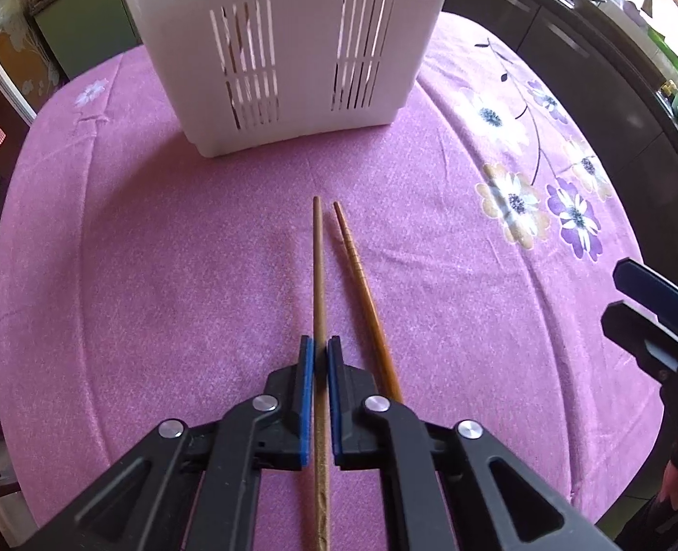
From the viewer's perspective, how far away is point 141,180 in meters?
0.151

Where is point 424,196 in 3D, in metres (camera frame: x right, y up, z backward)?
(0.050, 0.045, -0.165)

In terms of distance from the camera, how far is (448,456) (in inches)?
2.64

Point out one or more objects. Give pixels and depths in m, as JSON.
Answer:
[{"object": "lighter chopstick", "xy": [320, 265], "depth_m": 0.139}]

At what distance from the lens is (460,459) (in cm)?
6.2

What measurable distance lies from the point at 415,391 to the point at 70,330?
19.5cm

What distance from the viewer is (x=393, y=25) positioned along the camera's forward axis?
0.100m

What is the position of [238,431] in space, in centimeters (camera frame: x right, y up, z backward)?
(-2.5, -4.0, -6.6)

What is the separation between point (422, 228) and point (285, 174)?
8.2 cm

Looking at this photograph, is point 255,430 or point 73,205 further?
point 73,205

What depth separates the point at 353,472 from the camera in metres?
0.120

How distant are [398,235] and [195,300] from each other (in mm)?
110

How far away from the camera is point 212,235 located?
0.477ft

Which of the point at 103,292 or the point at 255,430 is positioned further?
the point at 103,292

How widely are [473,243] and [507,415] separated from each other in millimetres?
101

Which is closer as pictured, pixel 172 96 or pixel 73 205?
pixel 172 96

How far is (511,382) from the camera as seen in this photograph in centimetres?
13.9

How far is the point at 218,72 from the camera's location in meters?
0.102
